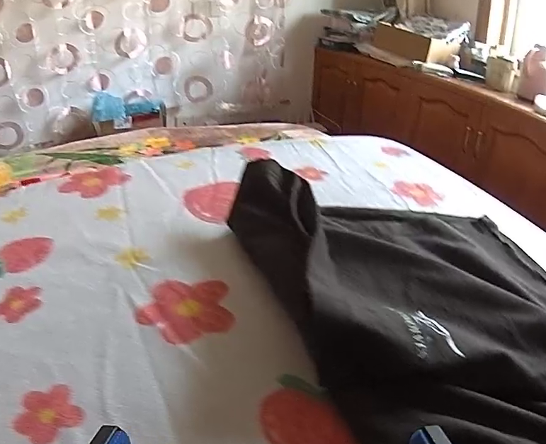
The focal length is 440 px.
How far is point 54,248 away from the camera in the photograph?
0.892 ft

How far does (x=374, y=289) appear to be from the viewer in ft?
0.730

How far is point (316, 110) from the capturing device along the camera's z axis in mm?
2203

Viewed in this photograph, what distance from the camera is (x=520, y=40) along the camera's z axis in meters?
1.537

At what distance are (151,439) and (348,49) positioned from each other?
79.85 inches

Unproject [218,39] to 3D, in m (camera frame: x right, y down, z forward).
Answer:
(-0.238, -0.843, 1.867)

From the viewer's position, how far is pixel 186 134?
130.7 centimetres

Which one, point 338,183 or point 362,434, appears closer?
point 362,434

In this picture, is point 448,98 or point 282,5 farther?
point 282,5

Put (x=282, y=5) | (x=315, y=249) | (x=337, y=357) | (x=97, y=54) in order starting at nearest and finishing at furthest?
(x=337, y=357) → (x=315, y=249) → (x=97, y=54) → (x=282, y=5)

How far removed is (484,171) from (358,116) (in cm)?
70.9

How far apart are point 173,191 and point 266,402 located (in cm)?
21.8

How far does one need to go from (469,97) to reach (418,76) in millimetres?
255

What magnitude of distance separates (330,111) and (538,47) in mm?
1059

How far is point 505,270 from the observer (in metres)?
0.251

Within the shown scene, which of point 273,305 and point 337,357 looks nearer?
point 337,357

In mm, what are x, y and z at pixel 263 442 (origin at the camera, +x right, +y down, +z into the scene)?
(-4, 85, 154)

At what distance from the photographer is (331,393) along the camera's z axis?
178 millimetres

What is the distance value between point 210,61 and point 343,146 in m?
1.619

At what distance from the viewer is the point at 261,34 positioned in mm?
1927

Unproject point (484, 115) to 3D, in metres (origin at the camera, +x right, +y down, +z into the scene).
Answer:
(0.683, -0.386, 1.308)

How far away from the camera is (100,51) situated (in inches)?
66.80

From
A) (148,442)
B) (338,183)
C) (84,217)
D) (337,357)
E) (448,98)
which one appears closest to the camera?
(148,442)
